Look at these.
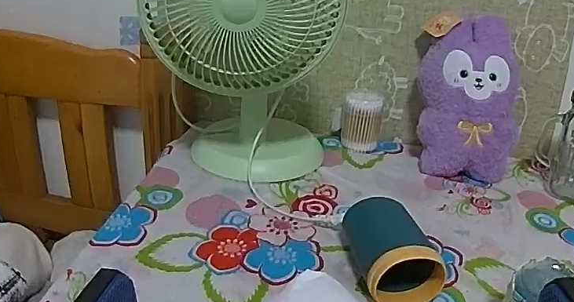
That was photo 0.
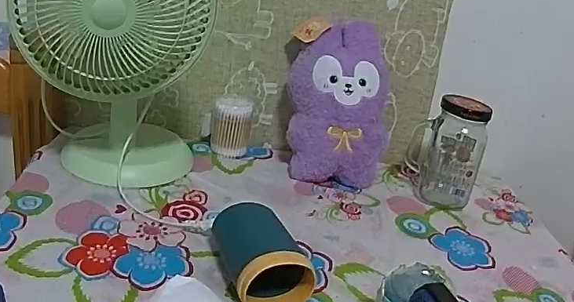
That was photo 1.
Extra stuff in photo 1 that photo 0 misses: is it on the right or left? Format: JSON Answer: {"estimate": "right"}
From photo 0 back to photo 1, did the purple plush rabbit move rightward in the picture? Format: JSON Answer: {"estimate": "no"}
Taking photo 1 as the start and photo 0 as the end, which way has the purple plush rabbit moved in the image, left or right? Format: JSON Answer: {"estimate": "right"}
